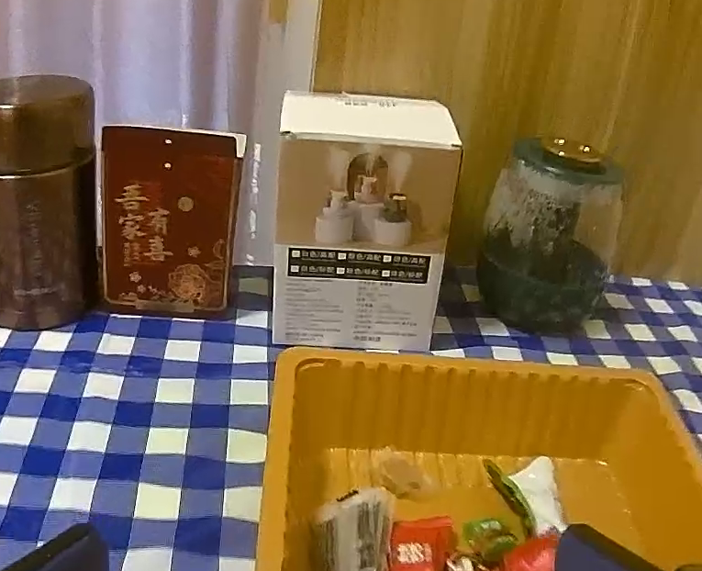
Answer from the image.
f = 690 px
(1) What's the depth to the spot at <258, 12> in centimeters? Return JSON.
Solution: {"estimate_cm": 133.4}
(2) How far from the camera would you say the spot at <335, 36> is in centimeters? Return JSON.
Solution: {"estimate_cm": 58.4}
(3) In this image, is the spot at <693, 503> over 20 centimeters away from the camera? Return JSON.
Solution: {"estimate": true}
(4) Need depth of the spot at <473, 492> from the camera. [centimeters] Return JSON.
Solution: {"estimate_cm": 44.1}
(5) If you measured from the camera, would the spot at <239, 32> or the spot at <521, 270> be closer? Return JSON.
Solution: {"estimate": "spot at <521, 270>"}
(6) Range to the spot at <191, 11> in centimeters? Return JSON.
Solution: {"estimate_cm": 131.7}
